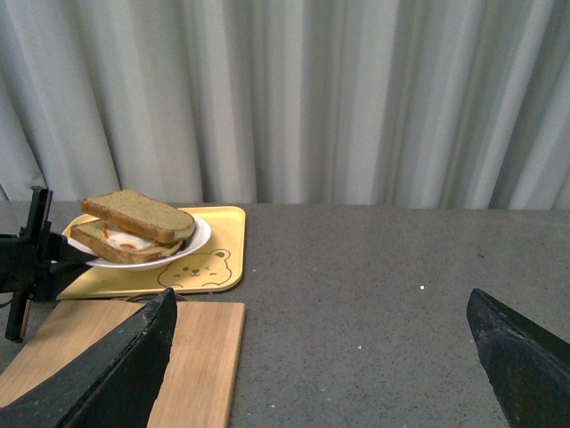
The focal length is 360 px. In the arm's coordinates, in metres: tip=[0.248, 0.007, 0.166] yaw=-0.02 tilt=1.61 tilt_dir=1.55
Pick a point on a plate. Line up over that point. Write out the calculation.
Plate: pixel (199, 240)
Where the gripper would land: below the image
Error right in the image ≈ -0.143 m
Error up in the image ≈ 0.371 m
Image right, in the arm's axes = (cos(yaw), sin(yaw)) = (cos(-0.02), sin(-0.02)) = (1.000, -0.020)
Image up, in the arm's axes = (-sin(yaw), cos(yaw)) = (0.020, 1.000)
Move = error right × image right + error up × image up = -0.143 × (1.000, -0.020) + 0.371 × (0.020, 1.000) = (-0.136, 0.374) m
Goal = tip + move = (0.248, 0.007) + (-0.136, 0.374) = (0.112, 0.381) m
Length of the move = √((-0.136)² + 0.374²) = 0.398 m
Already lined up (within 0.02 m)? 0.398 ≥ 0.02, so no
